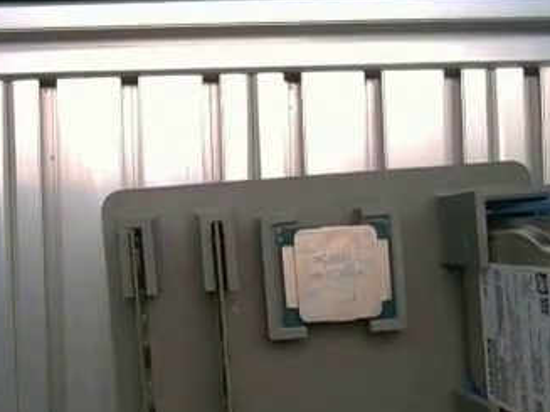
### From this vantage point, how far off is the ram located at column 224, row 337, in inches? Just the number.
11.9

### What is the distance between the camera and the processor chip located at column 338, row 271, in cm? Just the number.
30.8

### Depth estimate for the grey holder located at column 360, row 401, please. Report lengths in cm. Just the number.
31.9

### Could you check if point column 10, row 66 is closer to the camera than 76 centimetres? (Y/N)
Y

